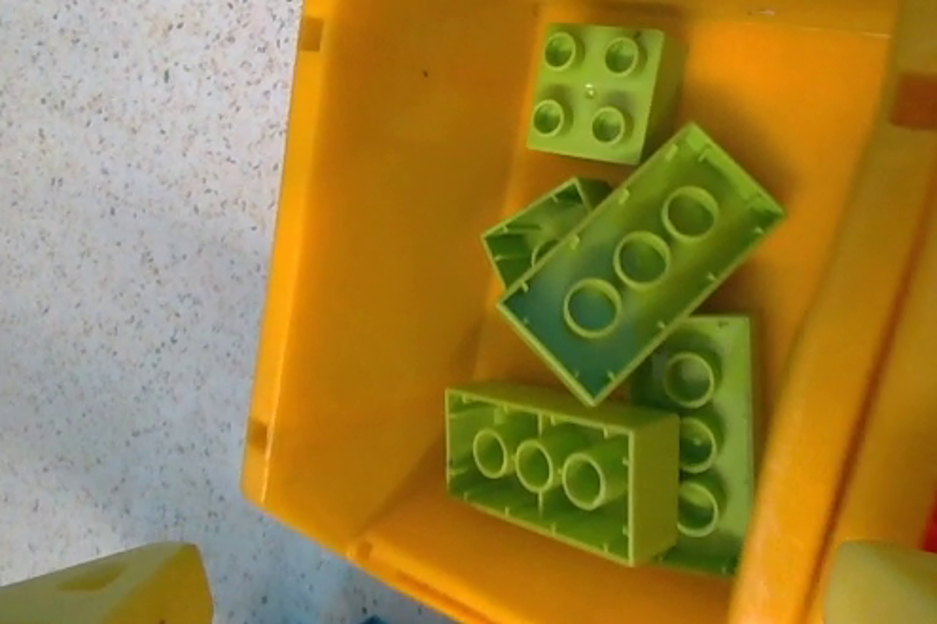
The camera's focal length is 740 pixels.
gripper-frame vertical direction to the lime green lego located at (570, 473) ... Down
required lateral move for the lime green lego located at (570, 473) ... Right
